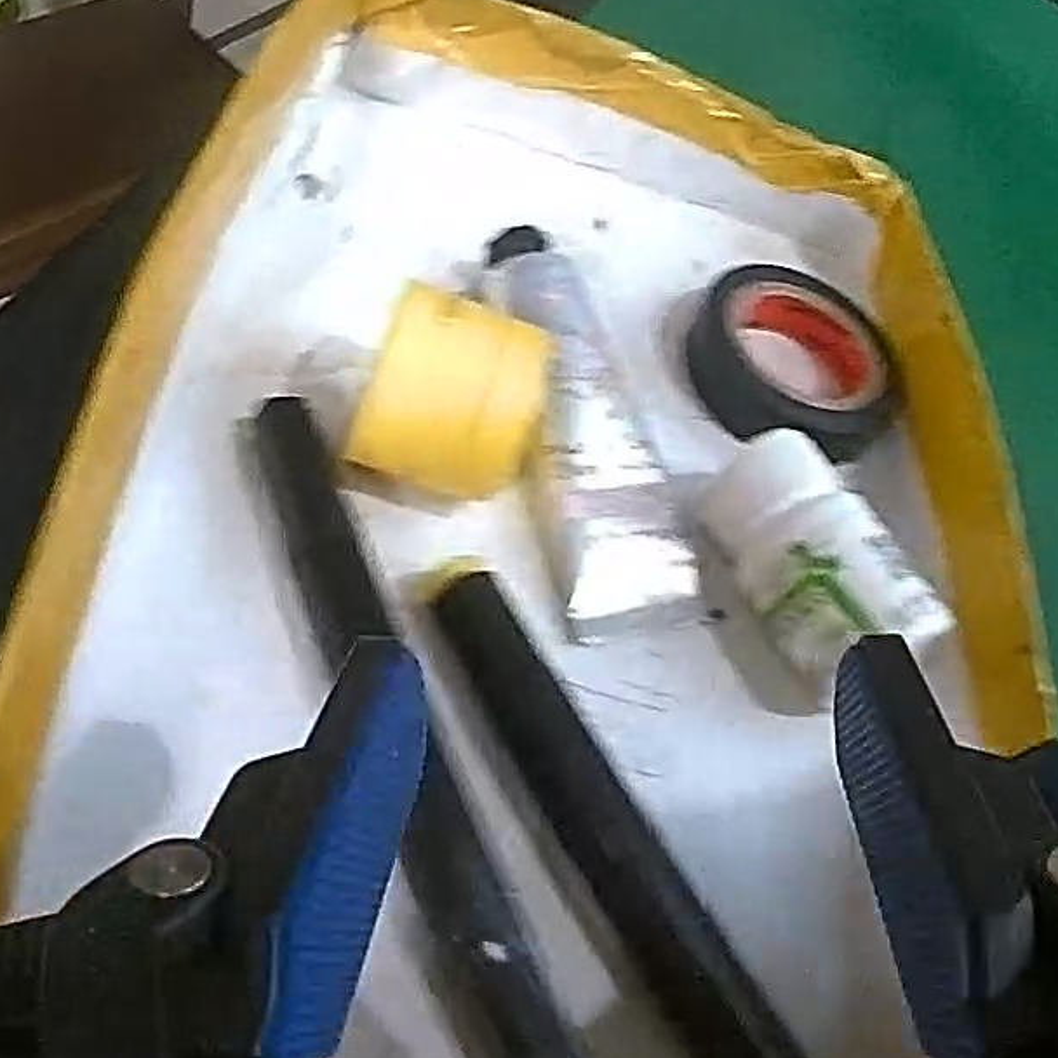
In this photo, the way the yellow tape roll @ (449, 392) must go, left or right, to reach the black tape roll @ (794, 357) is right.
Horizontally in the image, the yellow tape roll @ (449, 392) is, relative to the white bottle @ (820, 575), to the left.
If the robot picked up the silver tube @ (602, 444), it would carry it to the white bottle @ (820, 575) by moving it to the right in the frame.
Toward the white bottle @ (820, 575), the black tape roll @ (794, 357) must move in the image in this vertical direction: down.
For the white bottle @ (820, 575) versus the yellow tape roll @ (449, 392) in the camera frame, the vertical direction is down.
